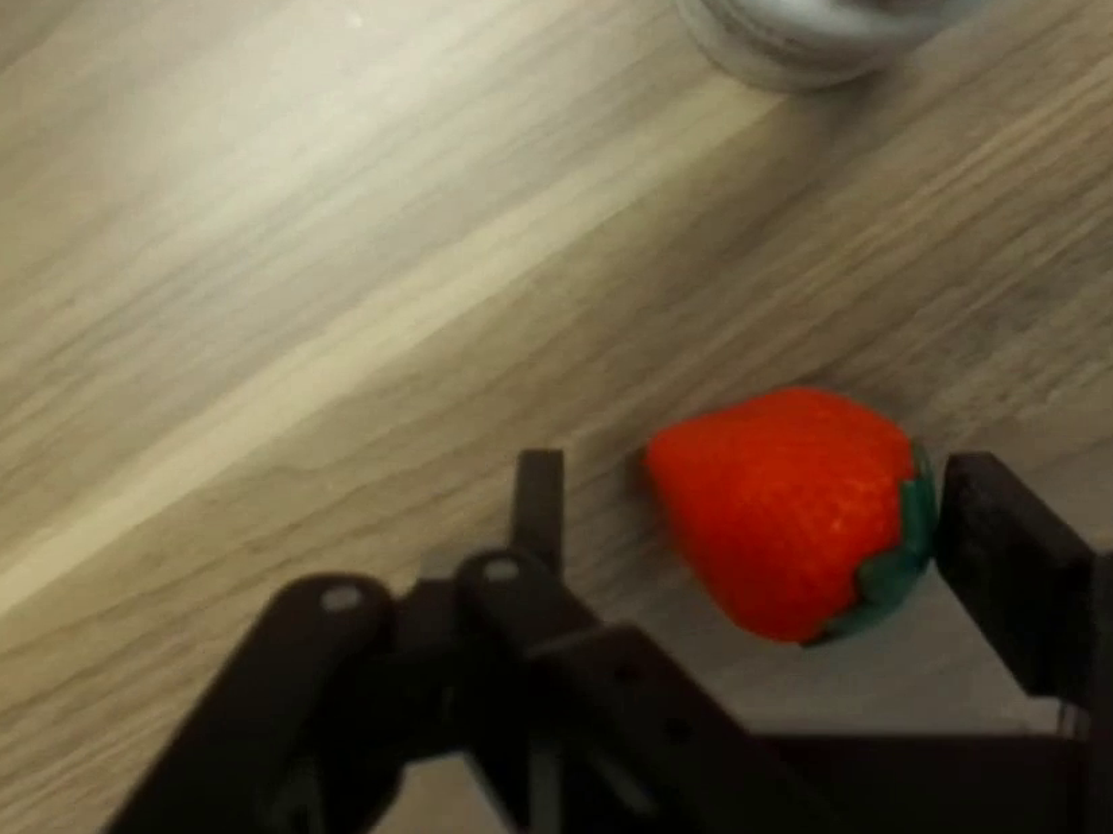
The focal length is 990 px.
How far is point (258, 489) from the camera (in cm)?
20.0
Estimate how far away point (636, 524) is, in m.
0.197
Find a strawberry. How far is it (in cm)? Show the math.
Pixel: (768, 497)
Opposite edges: (684, 559), (931, 465)
Span in pixels = sqrt((931 - 684)^2 + (559 - 465)^2) = 264 px
Real span ≈ 4.3 cm
Depth = focal length * real span / span in pixels = 990 * 4.3 / 264 = 16.1 cm
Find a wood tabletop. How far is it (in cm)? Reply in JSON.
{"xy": [154, 322], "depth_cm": 19.5}
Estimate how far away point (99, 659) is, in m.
0.209
